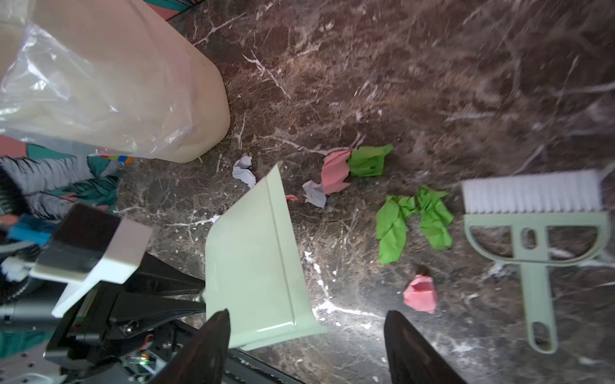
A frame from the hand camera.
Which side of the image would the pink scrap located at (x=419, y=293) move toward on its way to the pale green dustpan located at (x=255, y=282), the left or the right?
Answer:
left
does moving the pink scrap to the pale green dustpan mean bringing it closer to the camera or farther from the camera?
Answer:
closer
